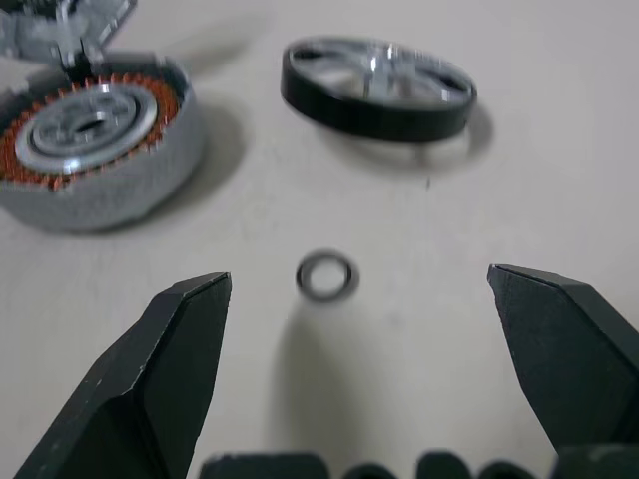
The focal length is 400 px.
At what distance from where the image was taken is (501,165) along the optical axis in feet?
0.559

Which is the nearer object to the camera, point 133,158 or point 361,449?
point 361,449

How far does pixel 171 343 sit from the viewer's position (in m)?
0.066

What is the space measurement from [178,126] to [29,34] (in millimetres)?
91

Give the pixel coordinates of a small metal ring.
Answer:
(327, 276)

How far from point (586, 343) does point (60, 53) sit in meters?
0.228

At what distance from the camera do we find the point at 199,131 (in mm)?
174

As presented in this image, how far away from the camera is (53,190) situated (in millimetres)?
142

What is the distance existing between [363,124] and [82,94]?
13.3cm

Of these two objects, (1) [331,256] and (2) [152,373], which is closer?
(2) [152,373]

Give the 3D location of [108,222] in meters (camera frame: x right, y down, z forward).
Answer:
(-0.082, -0.008, 0.154)

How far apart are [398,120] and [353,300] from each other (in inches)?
2.81

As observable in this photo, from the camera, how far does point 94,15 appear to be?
18.2cm

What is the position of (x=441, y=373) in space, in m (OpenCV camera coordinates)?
(0.037, 0.039, 0.117)

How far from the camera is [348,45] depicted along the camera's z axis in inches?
7.81

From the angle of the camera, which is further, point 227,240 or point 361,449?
point 227,240

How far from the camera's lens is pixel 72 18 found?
0.179 metres

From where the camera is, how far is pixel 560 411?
0.075 metres
